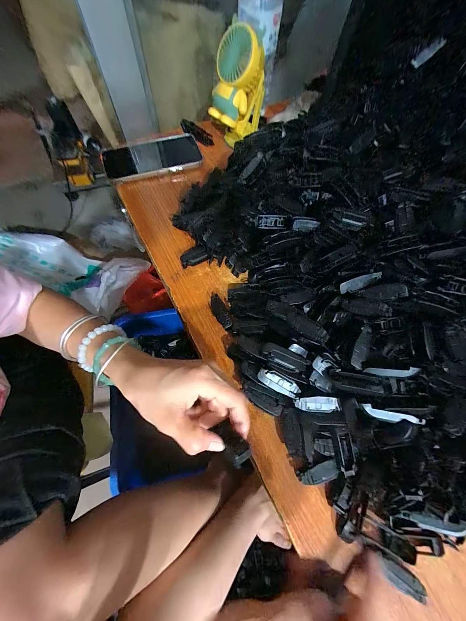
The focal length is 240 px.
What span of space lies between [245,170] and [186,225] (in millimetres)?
112

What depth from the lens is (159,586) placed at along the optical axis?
276mm

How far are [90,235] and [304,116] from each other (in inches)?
39.48

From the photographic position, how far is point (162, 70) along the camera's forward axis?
2.038 feet

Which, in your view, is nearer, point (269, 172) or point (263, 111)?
point (269, 172)

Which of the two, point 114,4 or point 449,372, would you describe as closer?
point 449,372

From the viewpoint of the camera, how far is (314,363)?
245 mm

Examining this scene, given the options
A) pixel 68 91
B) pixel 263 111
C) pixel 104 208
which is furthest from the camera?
pixel 68 91

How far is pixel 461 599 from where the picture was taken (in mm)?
221

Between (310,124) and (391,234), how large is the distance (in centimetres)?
22.5

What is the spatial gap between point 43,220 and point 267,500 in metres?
1.478

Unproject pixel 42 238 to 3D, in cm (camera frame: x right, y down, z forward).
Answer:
(-73.9, -27.9, 92.9)

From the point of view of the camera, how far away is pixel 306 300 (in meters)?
0.297

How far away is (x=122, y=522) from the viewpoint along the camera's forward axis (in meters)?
0.257

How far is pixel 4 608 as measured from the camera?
175mm

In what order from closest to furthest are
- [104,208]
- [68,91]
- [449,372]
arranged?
[449,372], [104,208], [68,91]

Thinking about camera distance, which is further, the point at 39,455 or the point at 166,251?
the point at 166,251

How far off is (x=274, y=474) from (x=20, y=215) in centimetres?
156.3

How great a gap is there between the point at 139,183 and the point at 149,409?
37.4 cm

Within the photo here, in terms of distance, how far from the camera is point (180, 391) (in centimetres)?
19.2

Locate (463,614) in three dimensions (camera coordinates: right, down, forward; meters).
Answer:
(0.209, 0.275, 0.216)

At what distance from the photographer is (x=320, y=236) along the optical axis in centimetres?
28.1

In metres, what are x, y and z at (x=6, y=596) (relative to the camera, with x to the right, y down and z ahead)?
(-0.171, 0.216, 0.180)
